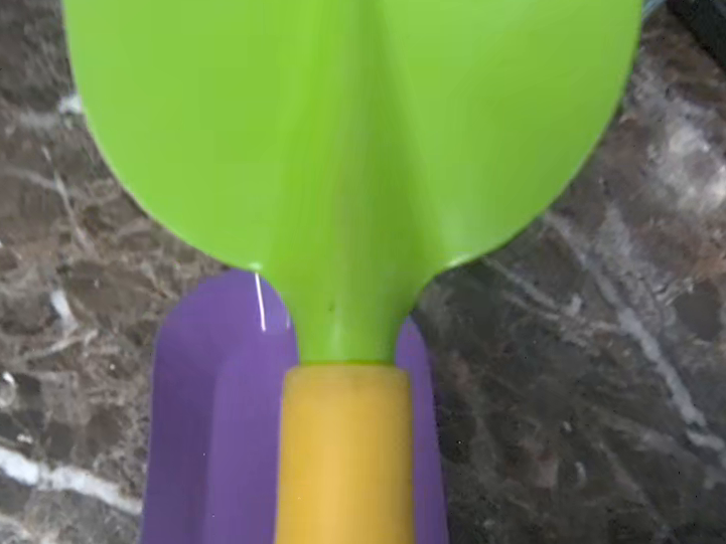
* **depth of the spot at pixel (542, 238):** 20.7 centimetres
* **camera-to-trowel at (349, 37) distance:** 9.2 centimetres
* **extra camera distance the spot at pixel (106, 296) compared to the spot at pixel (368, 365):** 9.7 centimetres
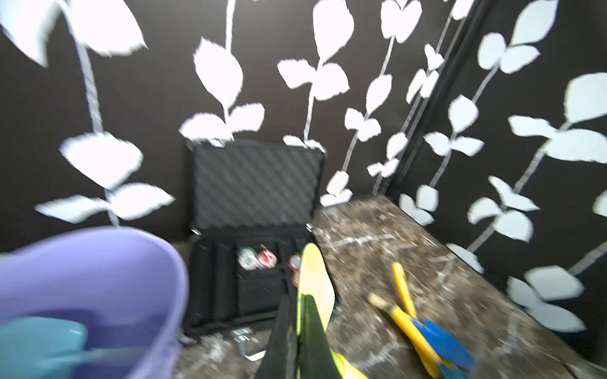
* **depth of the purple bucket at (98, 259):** 29.1 centimetres
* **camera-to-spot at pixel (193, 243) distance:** 47.2 centimetres
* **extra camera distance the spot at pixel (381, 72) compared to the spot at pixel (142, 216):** 11.5 centimetres
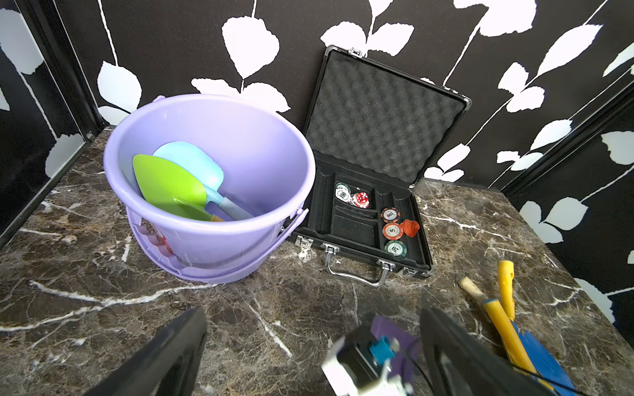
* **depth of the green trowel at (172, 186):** 27.5 centimetres
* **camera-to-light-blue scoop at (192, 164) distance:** 30.0 centimetres
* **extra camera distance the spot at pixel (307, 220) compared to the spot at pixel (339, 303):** 5.8 centimetres
